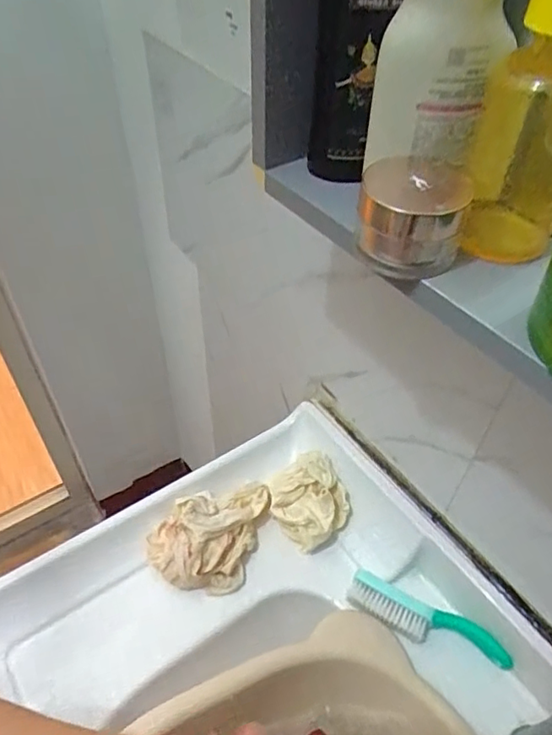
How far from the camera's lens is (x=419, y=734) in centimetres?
49.8

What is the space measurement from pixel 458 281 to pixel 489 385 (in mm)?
169

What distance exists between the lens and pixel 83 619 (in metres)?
0.55

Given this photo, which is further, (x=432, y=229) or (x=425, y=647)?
(x=425, y=647)

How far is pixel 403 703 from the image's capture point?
51.0cm

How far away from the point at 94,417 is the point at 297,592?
3.003 feet

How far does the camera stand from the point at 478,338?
296 millimetres

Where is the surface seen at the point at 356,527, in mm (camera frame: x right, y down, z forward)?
(90, 179, 614)

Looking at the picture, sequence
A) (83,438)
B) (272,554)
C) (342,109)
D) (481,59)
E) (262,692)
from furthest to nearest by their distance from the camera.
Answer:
(83,438), (272,554), (262,692), (342,109), (481,59)

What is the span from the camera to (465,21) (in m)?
0.28

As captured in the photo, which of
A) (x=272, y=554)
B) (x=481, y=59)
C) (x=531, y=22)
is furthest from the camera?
(x=272, y=554)

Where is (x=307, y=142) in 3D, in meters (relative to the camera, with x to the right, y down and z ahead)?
(0.022, -0.160, 0.388)

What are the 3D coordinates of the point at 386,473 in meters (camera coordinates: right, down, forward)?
(0.126, 0.120, 0.619)

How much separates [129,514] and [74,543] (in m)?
0.06

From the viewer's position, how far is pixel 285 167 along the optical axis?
399 mm

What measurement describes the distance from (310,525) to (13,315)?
0.80m

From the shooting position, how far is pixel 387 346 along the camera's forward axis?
1.801 feet

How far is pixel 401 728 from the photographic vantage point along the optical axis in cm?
50.3

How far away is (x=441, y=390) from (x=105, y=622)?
406mm

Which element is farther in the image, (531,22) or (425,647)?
(425,647)

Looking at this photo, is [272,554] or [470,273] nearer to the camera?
[470,273]

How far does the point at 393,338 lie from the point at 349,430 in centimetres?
15.7

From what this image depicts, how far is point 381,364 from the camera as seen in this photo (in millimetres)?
567
